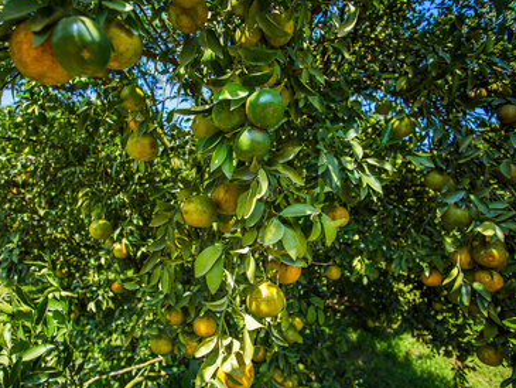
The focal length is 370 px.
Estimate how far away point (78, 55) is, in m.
0.337
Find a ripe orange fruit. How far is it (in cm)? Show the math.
Pixel: (36, 58)
Edges: (13, 31), (61, 84)
Apparent span = √((61 − 13)² + (84 − 31)²) = 72 px
Physical span ≈ 7.2 cm
Depth = focal length × physical span / apparent span = 370 × 7.2 / 72 = 37.0 cm
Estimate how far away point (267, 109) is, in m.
0.450
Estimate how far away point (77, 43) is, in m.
0.334
